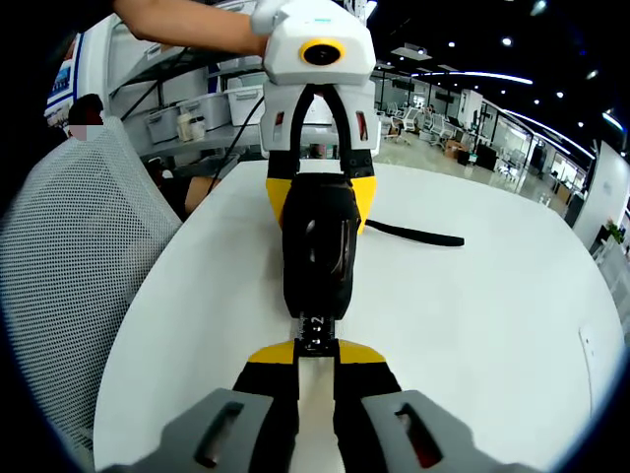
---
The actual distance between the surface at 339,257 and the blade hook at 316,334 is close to 49 millimetres.
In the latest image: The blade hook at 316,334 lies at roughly 120 millimetres from the camera.
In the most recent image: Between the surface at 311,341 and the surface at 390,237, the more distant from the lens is the surface at 390,237.
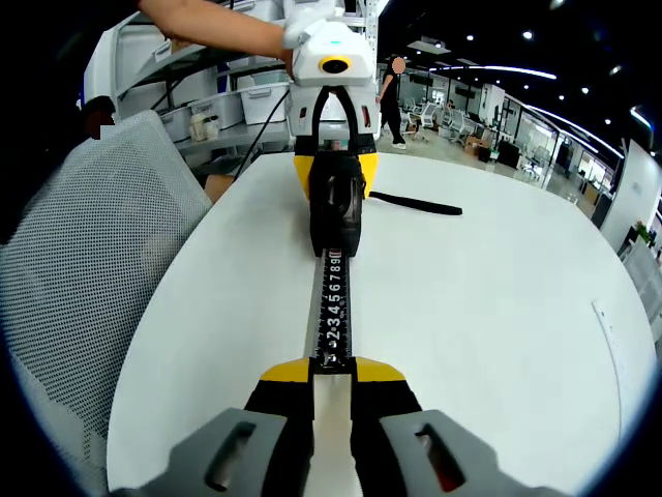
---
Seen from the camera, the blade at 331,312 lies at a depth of 148 millimetres.
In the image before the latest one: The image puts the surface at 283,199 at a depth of 156 millimetres.
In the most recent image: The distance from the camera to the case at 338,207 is 178 millimetres.
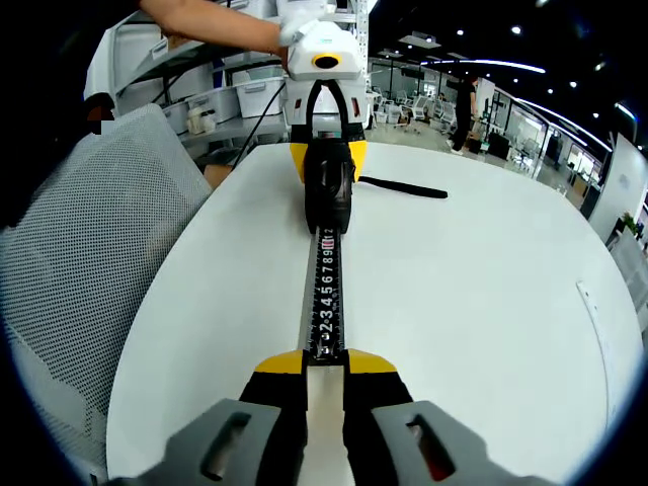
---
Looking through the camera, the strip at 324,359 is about 115 millimetres away.
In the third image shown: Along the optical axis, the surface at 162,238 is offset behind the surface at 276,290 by 46 millimetres.
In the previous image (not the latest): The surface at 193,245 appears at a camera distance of 225 millimetres.
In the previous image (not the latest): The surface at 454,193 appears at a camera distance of 335 millimetres.
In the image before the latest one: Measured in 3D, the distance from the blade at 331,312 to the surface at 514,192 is 549 millimetres.
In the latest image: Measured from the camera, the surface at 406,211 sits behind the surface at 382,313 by 101 millimetres.
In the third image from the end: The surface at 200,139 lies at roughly 844 millimetres from the camera.
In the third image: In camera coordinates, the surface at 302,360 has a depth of 89 millimetres.
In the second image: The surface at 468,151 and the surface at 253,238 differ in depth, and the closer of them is the surface at 253,238.
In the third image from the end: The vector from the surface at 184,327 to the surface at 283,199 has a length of 132 millimetres.
